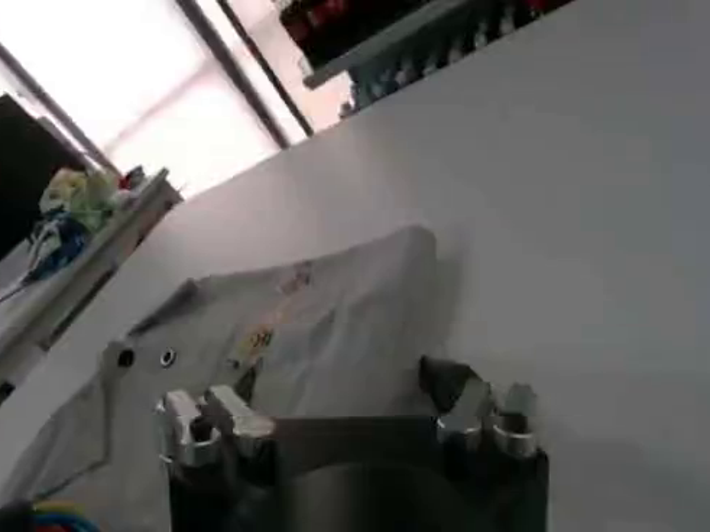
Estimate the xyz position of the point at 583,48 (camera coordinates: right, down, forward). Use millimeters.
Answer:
(178, -170, 384)

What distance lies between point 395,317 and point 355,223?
16.2 cm

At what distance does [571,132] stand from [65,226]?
1225 mm

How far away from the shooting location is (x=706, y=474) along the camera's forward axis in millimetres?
146

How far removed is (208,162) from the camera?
8.776ft

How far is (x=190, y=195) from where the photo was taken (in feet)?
9.455

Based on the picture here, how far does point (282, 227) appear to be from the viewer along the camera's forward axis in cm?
47.6

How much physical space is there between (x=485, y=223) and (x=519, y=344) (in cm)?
9.8

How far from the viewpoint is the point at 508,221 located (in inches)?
11.01

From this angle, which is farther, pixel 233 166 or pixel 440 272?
pixel 233 166

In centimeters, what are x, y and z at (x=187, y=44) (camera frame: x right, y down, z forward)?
(-78.3, -103.2, 220.1)

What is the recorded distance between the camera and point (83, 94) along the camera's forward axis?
2.588 metres

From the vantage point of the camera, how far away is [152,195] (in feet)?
4.286

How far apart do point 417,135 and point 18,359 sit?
38.44 inches

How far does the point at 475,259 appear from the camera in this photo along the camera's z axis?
272mm

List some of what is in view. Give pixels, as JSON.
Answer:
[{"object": "shirt", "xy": [298, 325]}]

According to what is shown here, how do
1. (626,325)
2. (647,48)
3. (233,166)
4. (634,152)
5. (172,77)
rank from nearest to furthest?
(626,325), (634,152), (647,48), (172,77), (233,166)

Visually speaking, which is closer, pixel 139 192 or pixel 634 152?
pixel 634 152
